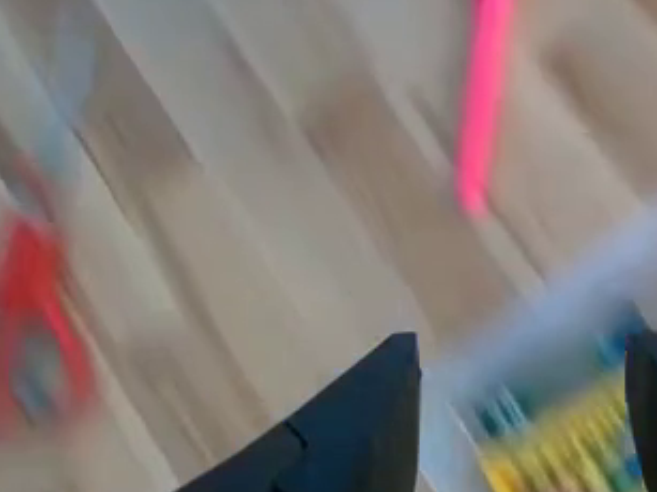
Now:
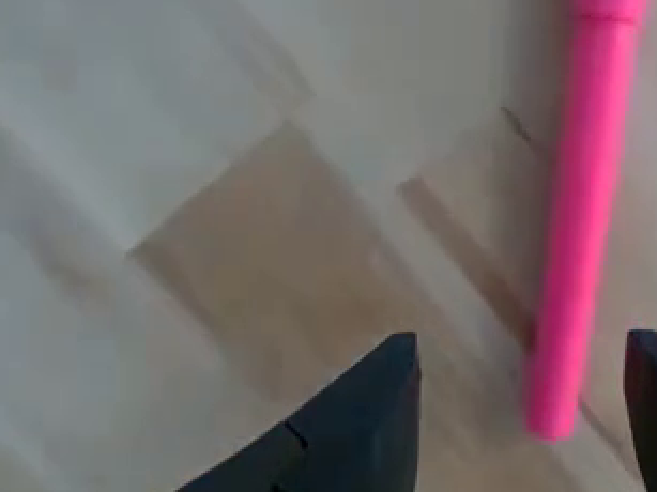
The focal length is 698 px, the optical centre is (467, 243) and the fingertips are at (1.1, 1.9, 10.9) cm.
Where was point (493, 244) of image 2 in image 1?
[447, 118]
